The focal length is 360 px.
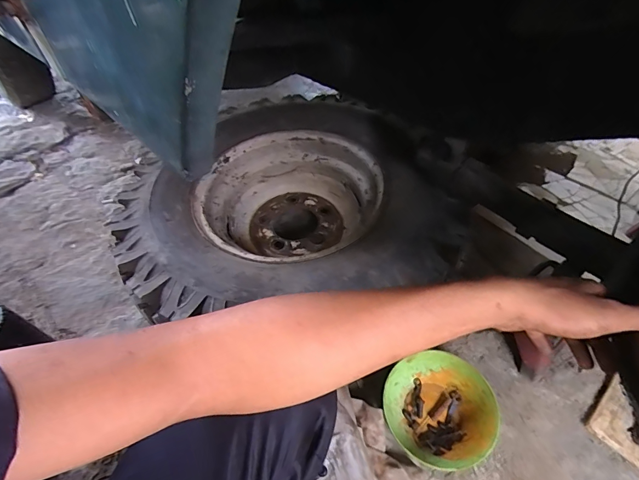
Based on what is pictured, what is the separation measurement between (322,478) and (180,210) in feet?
1.922

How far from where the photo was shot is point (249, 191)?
1023 millimetres

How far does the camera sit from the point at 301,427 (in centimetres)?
30.6

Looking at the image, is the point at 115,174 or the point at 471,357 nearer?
the point at 471,357

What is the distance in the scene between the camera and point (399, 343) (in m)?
0.285

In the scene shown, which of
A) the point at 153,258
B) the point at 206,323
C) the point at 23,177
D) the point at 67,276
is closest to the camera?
the point at 206,323

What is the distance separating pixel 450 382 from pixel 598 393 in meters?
0.285

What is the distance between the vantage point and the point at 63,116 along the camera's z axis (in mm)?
1414

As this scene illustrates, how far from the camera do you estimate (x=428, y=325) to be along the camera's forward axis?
28.8cm

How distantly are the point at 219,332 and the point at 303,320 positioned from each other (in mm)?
61

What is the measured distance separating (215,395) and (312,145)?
87.1cm

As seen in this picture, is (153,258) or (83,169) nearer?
(153,258)

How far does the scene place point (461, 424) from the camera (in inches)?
27.14

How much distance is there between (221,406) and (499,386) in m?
0.663

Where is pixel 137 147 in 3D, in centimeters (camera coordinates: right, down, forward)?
(-66.1, -33.7, 132.1)

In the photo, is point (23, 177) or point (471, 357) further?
point (23, 177)

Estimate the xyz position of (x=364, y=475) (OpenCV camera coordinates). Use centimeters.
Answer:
(6.7, 35.0, 53.5)

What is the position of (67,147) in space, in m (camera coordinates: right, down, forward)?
(-0.879, -0.323, 1.262)

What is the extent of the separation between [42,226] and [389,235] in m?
0.942

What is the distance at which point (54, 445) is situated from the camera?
0.188m

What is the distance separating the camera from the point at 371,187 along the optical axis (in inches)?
35.47

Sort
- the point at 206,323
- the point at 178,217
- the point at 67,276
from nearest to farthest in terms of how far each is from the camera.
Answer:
the point at 206,323 → the point at 178,217 → the point at 67,276

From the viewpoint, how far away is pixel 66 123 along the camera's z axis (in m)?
1.358
